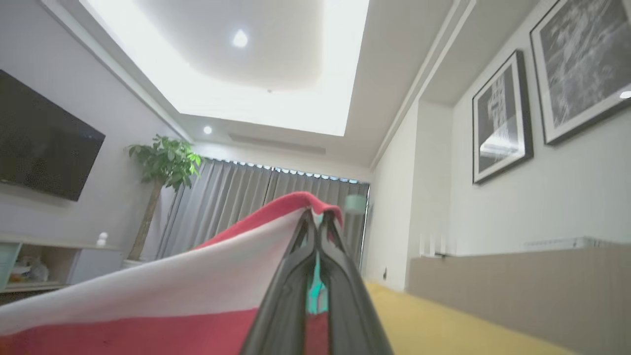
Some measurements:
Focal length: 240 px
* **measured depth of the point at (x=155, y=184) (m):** 3.1
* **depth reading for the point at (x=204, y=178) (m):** 3.9
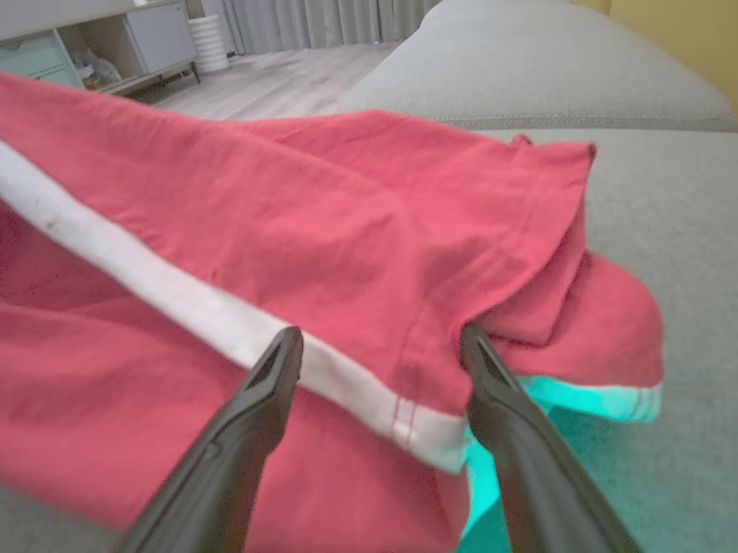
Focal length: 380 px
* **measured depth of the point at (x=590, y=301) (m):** 0.1
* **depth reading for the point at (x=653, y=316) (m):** 0.1
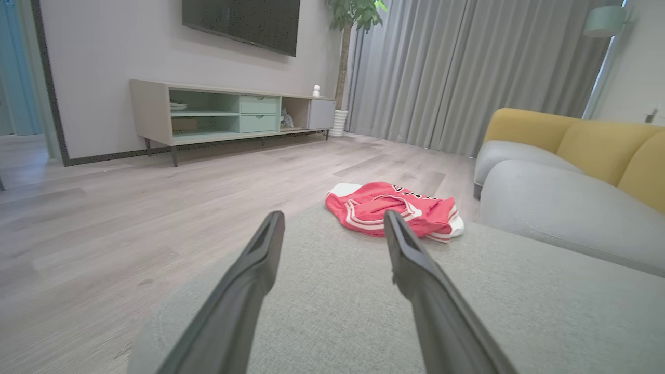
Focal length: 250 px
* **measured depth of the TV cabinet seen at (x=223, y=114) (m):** 1.9
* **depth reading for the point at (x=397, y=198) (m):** 0.5
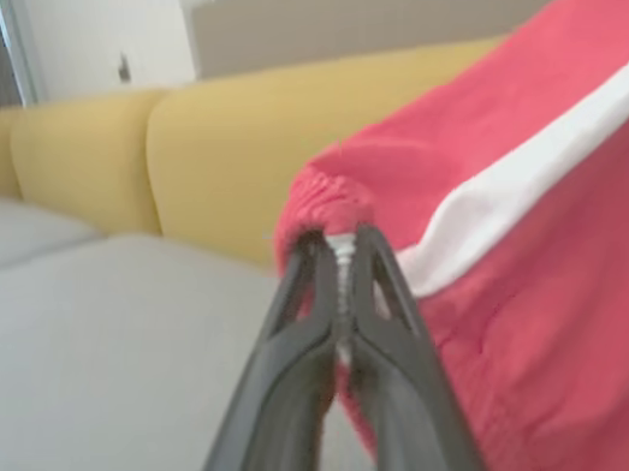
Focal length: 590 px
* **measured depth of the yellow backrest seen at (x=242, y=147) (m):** 1.1
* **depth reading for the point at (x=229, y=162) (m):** 1.2
